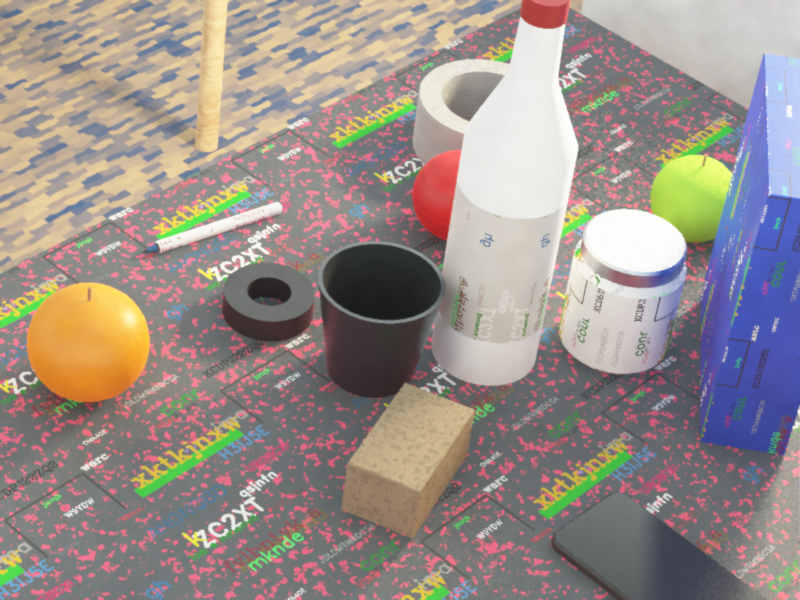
Query: distance from camera to the cup at column 378, row 295 (centimeters)?
Result: 153 cm.
Query: Estimate how far from the lens the surface at column 347, row 578 is. (in centimeters)
Result: 137 cm.
Query: Quick one: depth of the box at column 407, row 460 (centimeters)?
Result: 139 cm.
